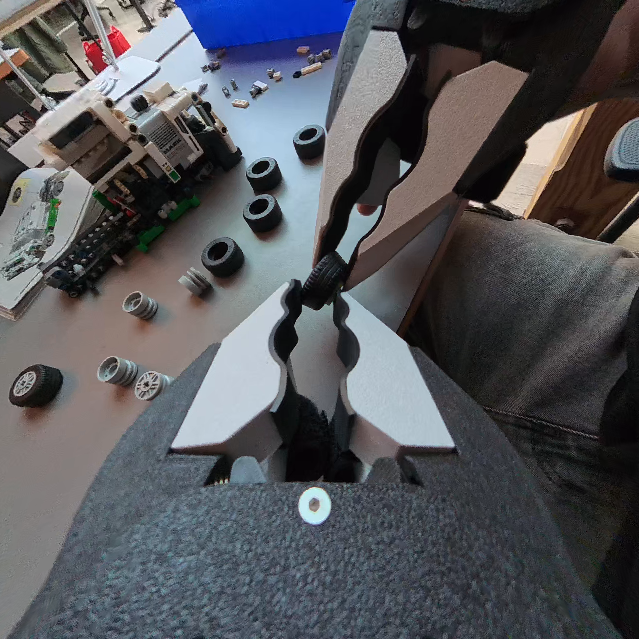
Query: Estimate the camera's range to pixel 504,547.
Result: About 45 millimetres
Query: Is pixel 399,366 less than 100 millimetres out from the lens? Return a boolean.
Result: True
Query: I'd like the distance from the camera to pixel 115,549.
Result: About 45 millimetres
Query: Depth reading at pixel 465,336?
Result: About 297 millimetres
Query: Compare the depth of pixel 59,52 and pixel 2,417. Which is farther?
Result: Pixel 59,52
Query: What's the camera depth reading for pixel 60,180?
Result: About 313 millimetres
Query: How far from pixel 465,336 is pixel 2,417?
Result: About 418 millimetres
